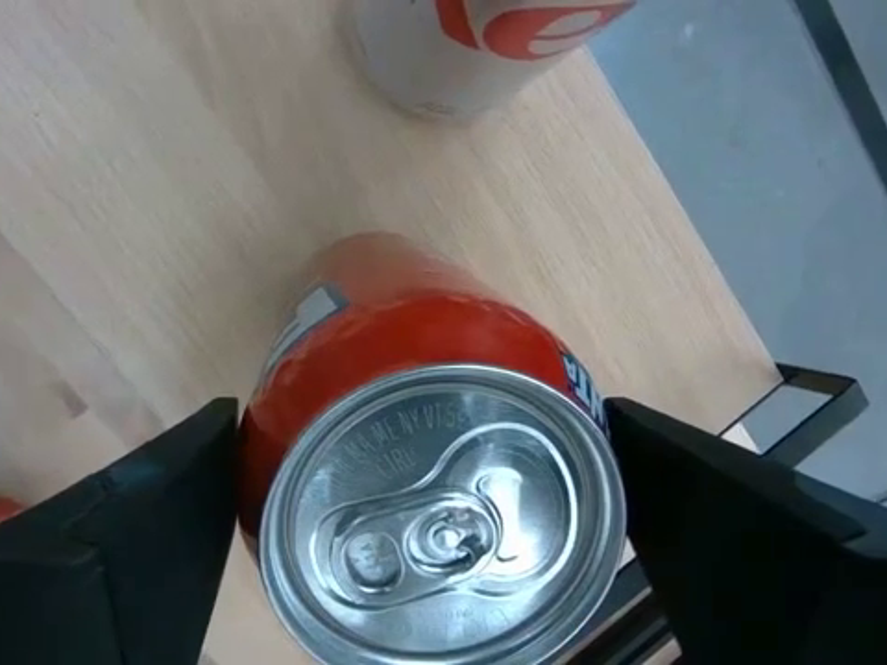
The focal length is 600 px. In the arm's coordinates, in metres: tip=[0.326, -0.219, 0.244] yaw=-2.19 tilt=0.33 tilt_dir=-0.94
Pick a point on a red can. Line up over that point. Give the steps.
Red can: at (396, 313)
Spot straight below the gripper: (444, 432)
Error right in the image: about -0.011 m
Error up in the image: about 0.022 m
Image right, in the arm's axes = (cos(yaw), sin(yaw)) = (cos(-2.19), sin(-2.19)) = (-0.580, -0.814)
Image up, in the arm's axes = (-sin(yaw), cos(yaw)) = (0.814, -0.580)
Move = error right * image right + error up * image up = -0.011 * (-0.580, -0.814) + 0.022 * (0.814, -0.580) = (0.024, -0.004) m
New position = tip + move = (0.326, -0.219) + (0.024, -0.004) = (0.350, -0.223) m
Distance to move = sqrt(0.024^2 + (-0.004)^2) = 0.024 m
Already lined up (within 0.02 m)? 0.024 >= 0.02, so no
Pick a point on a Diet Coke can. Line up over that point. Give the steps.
Diet Coke can: at (453, 52)
Spot straight below the gripper: (444, 432)
Error right in the image: about 0.008 m
Error up in the image: about 0.083 m
Image right, in the arm's axes = (cos(yaw), sin(yaw)) = (cos(-2.19), sin(-2.19)) = (-0.580, -0.814)
Image up, in the arm's axes = (-sin(yaw), cos(yaw)) = (0.814, -0.580)
Move = error right * image right + error up * image up = 0.008 * (-0.580, -0.814) + 0.083 * (0.814, -0.580) = (0.063, -0.055) m
New position = tip + move = (0.326, -0.219) + (0.063, -0.055) = (0.389, -0.274) m
Distance to move = sqrt(0.063^2 + (-0.055)^2) = 0.084 m
Already lined up (within 0.02 m)? 0.084 >= 0.02, so no
